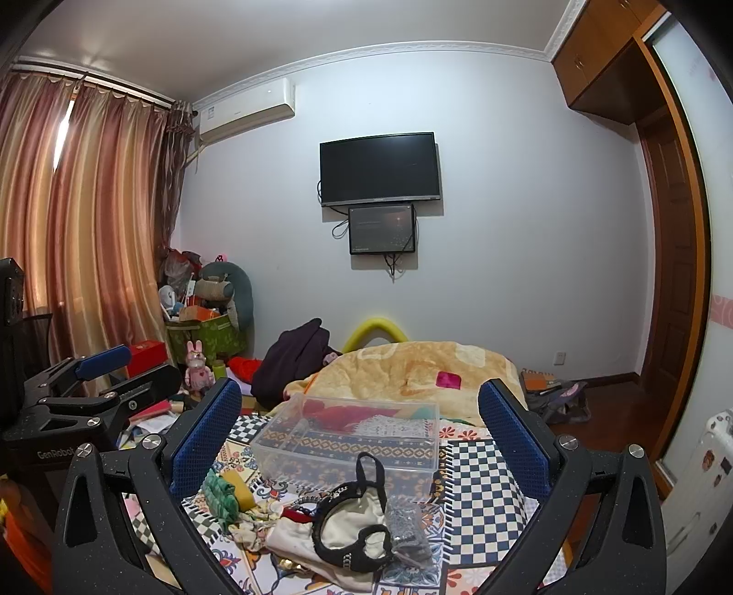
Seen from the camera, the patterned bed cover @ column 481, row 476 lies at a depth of 0.33 metres.
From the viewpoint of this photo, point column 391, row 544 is 0.22 metres away.
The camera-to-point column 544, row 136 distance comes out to 1.33 metres.
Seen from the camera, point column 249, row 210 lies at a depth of 1.87 metres.
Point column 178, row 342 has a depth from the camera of 1.62 metres.
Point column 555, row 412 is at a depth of 1.22 metres.
